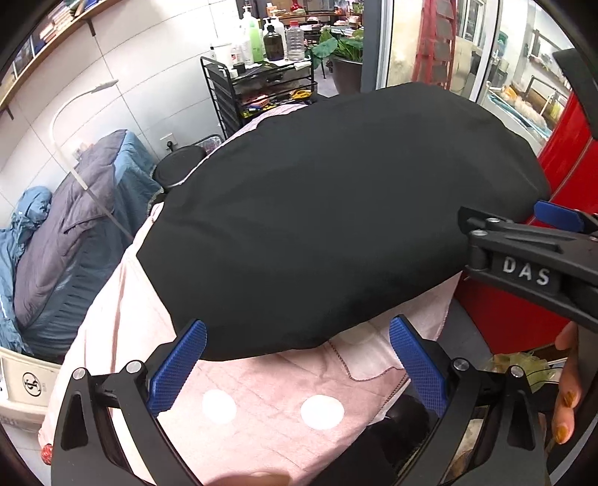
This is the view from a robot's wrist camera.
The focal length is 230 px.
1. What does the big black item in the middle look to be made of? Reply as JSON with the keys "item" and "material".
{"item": "big black item", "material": "smooth fabric"}
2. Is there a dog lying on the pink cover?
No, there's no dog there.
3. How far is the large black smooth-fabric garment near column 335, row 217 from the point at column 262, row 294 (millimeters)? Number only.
100
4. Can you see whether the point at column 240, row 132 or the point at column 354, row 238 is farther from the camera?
point at column 240, row 132
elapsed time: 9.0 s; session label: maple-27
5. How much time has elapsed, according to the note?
9.0 s
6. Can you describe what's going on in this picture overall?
A gripper with blue pads is positioned over a pale pink quilted cover with white dots, where a large piece of smooth black fabric is spread out. Around it is a cluttered room with a white tiled wall, a black rack holding bottles, a leafy plant and something draped in blue and grey cloth. A second black gripper arm and part of a hand show at the right.
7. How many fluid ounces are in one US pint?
16 fluid ounces
